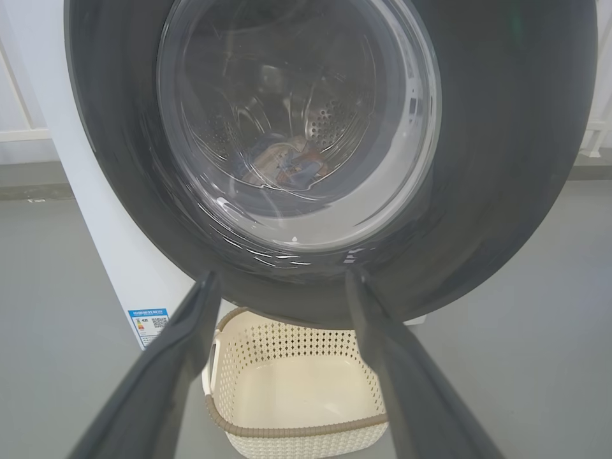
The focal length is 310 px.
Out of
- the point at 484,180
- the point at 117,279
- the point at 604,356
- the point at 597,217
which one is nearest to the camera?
the point at 484,180

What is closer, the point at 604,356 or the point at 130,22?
the point at 130,22

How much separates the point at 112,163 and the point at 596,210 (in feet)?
4.971

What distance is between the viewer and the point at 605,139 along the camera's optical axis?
1.314 meters

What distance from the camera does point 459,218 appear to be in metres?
0.293

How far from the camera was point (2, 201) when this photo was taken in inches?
39.10

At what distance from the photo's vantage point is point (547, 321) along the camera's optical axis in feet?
2.328

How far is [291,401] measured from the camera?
1.782 ft

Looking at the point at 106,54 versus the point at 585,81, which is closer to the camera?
the point at 585,81

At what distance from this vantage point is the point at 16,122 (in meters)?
0.921

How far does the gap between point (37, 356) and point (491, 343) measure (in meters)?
0.923

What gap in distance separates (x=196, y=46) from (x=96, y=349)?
0.606 meters

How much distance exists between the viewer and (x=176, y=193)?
40.4 cm

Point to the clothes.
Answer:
[287,162]

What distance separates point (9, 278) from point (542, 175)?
105.3 centimetres

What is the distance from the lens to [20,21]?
29.3 centimetres

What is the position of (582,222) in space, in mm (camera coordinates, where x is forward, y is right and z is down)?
(1077, 959, -23)

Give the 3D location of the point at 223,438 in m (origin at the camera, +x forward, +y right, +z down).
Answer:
(0.486, -0.130, 0.332)
